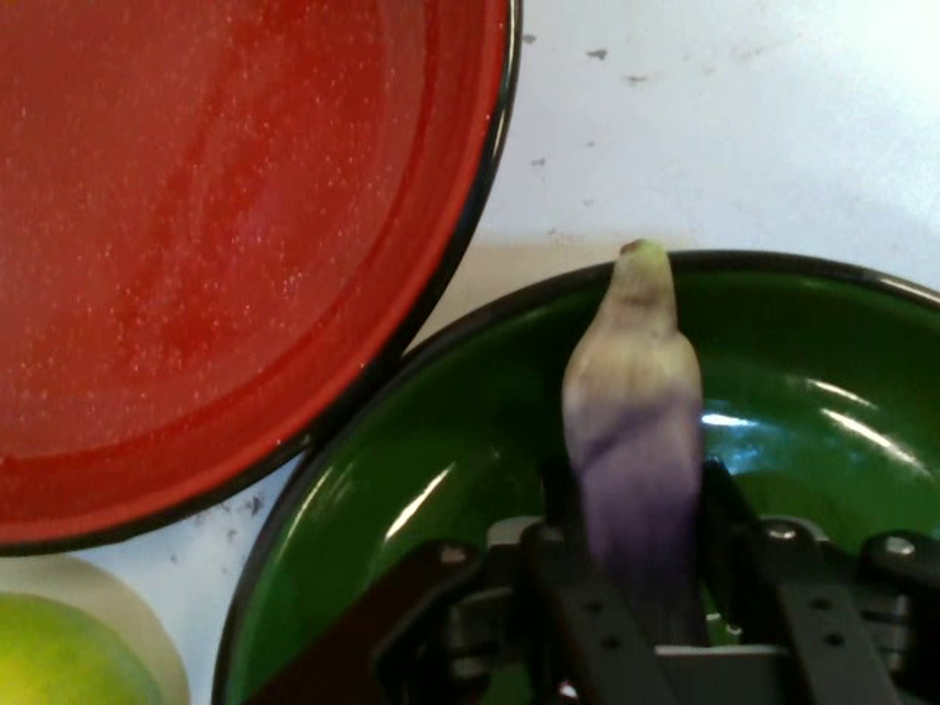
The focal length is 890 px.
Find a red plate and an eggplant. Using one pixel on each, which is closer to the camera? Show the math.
Red plate: pixel (221, 221), depth ≈ 23.0 cm
Eggplant: pixel (633, 442), depth ≈ 16.1 cm
Depths: 16.1 < 23.0
Closer to the camera: eggplant
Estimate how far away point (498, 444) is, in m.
0.22
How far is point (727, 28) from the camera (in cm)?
22.4
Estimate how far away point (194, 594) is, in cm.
23.4
